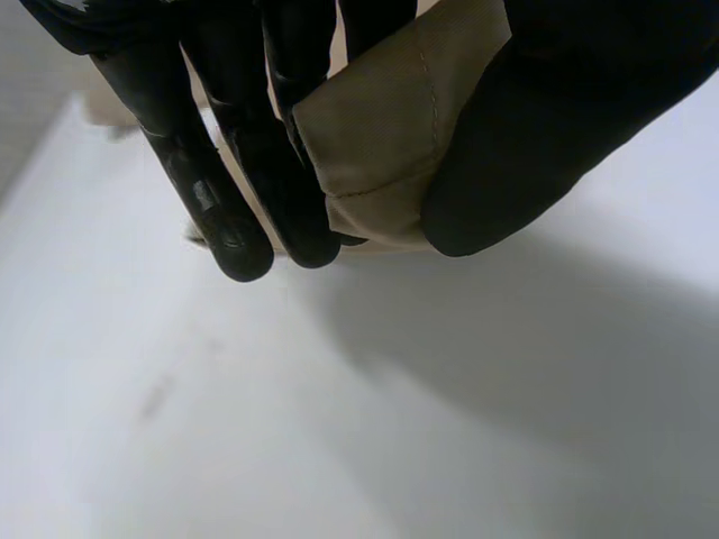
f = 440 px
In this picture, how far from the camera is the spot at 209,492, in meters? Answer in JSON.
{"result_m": 0.205}
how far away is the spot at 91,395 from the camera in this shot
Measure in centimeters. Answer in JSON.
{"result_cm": 27.5}
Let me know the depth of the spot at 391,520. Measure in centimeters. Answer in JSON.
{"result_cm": 16.9}
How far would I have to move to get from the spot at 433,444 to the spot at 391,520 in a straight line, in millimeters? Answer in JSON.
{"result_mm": 33}
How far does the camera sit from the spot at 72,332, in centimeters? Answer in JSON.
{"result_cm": 32.4}
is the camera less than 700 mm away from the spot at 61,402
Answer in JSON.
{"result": true}
